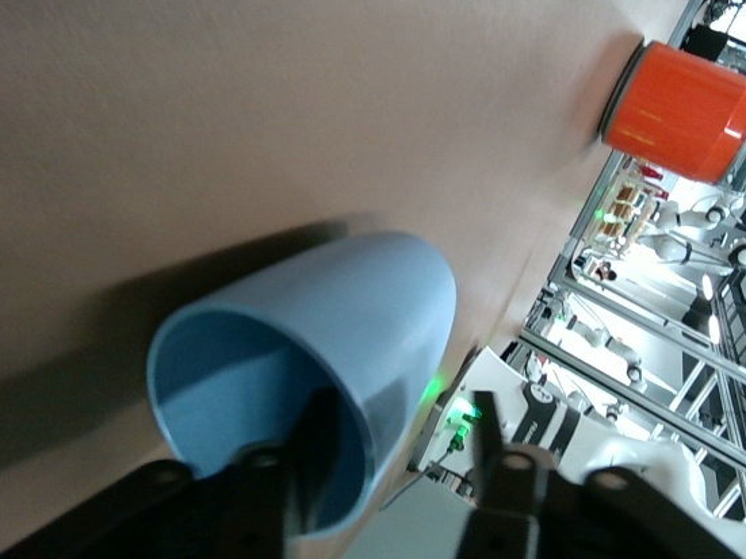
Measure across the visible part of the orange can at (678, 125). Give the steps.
Actual size ~ 16.9 cm
Edge pixels: (662, 165), (705, 60)
Size in pixels = sqrt((705 - 662)**2 + (165 - 60)**2) = 113 px
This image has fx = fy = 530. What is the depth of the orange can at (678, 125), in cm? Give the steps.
Depth = focal length * actual size / size in pixels = 530 * 16.9 / 113 = 79.3 cm
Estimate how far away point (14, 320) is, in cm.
10.9
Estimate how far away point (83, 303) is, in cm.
12.2
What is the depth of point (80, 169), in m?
0.11
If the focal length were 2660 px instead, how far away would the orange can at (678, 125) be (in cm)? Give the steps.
Depth = focal length * actual size / size in pixels = 2660 * 16.9 / 113 = 397.8 cm
